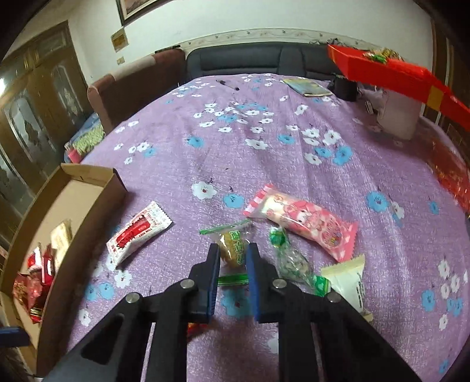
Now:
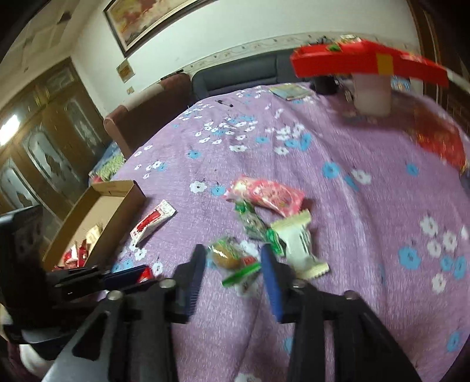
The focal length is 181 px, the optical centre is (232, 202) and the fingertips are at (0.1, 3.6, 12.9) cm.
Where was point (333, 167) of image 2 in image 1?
[381, 198]
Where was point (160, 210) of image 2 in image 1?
[149, 218]
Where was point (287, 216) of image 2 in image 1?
[340, 260]
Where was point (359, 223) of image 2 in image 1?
[406, 272]
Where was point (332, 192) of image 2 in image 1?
[377, 229]
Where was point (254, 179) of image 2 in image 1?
[292, 198]
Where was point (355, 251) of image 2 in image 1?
[398, 300]
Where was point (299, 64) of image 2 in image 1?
[343, 64]
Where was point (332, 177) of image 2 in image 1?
[379, 210]
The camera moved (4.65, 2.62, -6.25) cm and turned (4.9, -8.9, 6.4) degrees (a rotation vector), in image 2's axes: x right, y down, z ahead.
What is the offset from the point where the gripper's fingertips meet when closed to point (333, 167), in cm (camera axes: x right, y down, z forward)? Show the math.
In image 1: (381, 198)
Lens distortion: too large to triangulate
Depth by eye ≈ 16.4 cm
Right of the camera ≈ 10.5 cm
Down from the camera ≈ -3.7 cm
From the fingertips = (right, down, depth) - fingertips = (10.5, -3.7, 16.4) - (0.1, 3.6, 12.9) = (10.4, -7.3, 3.5) cm
Between the fingers? no
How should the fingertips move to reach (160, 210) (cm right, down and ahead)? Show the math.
In image 1: (149, 218)
Lens distortion: small
Corrected for the turn = (149, 218) rotated by (-4.9, 8.9, -6.4) degrees = (183, 240)
Shift in y = 240 - 210 = 30 px
Pixels from centre = 240 - 202 = 38 px
Depth = (focal length × move down - pixels from centre × move ahead) / shift = (181 × 2.62 - 38 × (-6.25)) / 30 = (474.22 - (-237.5)) / 30 = 711.72 / 30 = 23.7 cm
Right of the camera ≈ -10.0 cm
Down from the camera ≈ 1.1 cm
From the fingertips = (right, down, depth) - fingertips = (-10.0, 1.1, 23.7) - (0.1, 3.6, 12.9) = (-10.1, -2.5, 10.8) cm
Between the fingers? no
